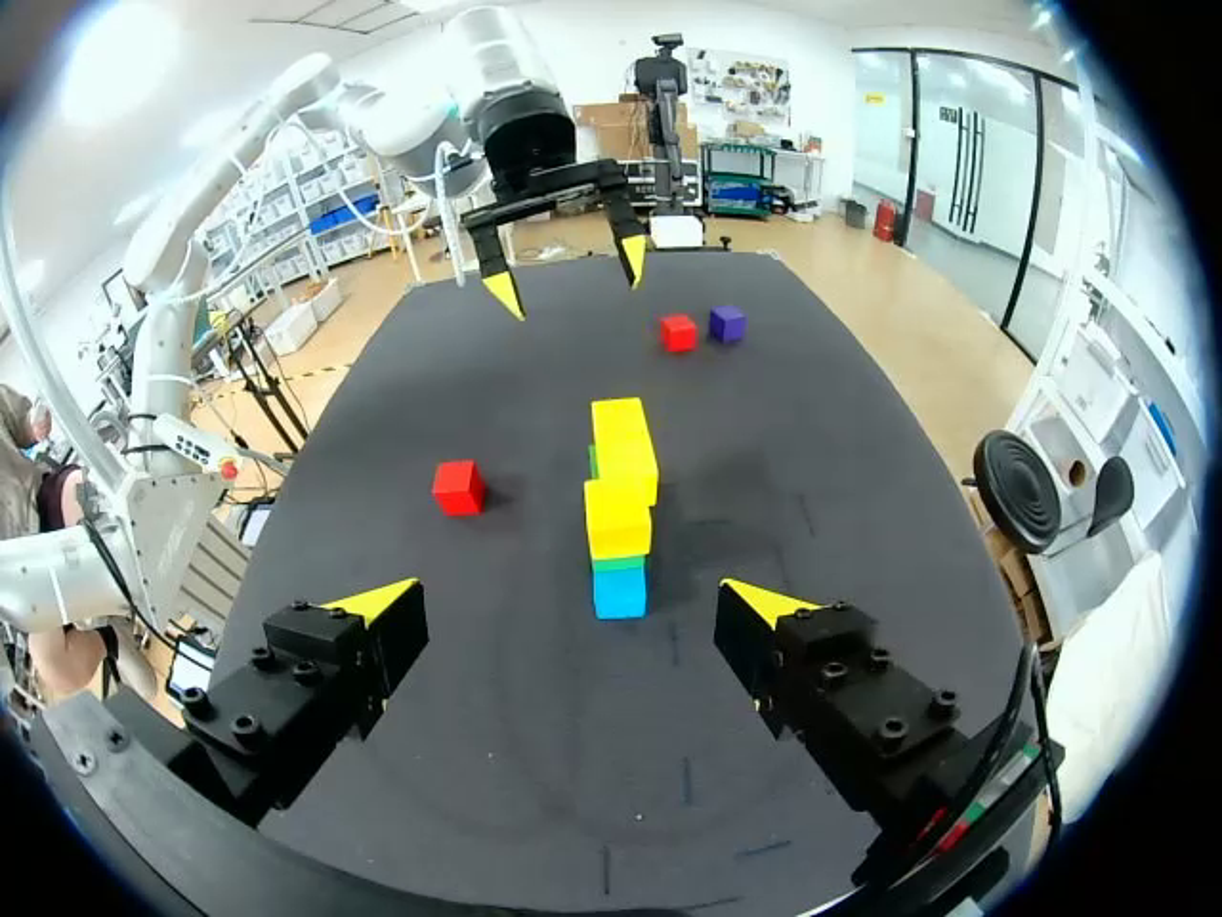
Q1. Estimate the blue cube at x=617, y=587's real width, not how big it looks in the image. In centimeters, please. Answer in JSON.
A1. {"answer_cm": 3.0}

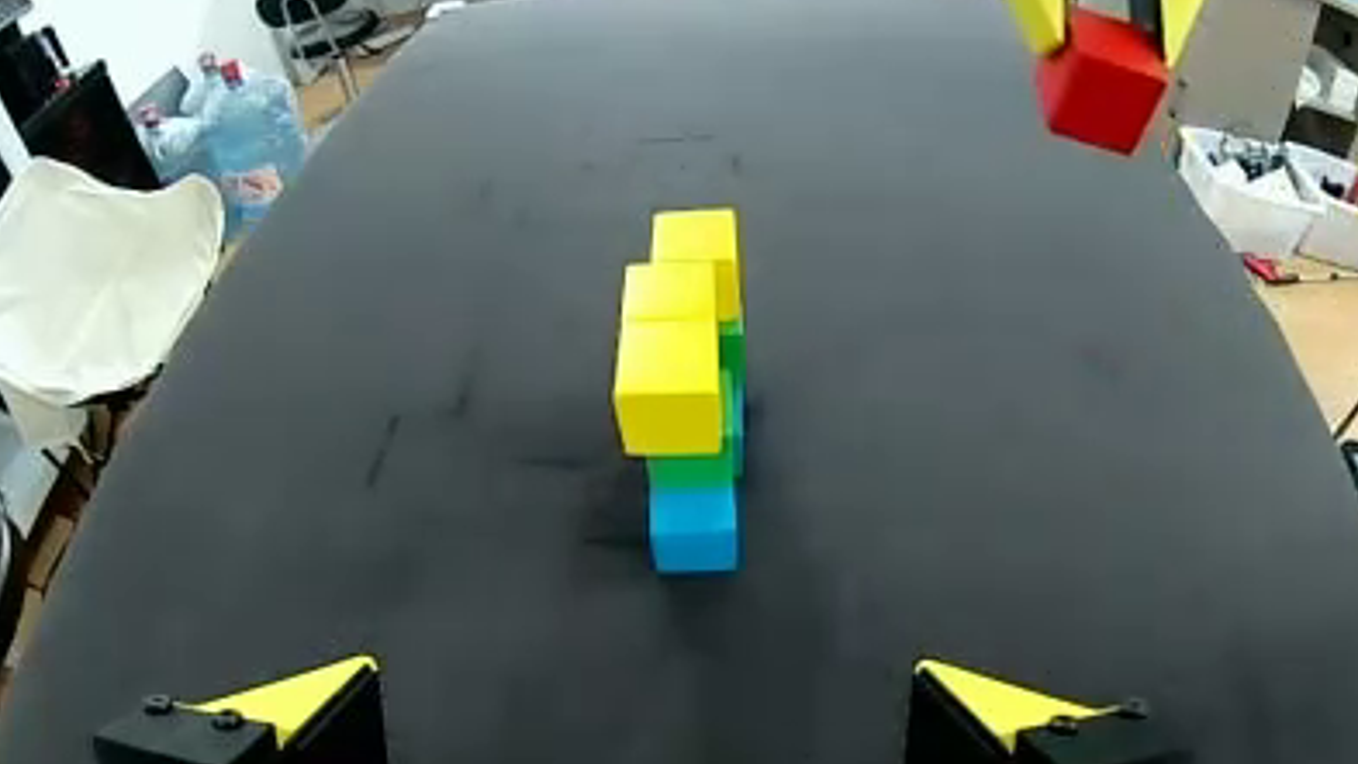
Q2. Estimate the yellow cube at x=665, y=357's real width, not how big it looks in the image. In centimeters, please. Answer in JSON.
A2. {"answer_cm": 3.1}

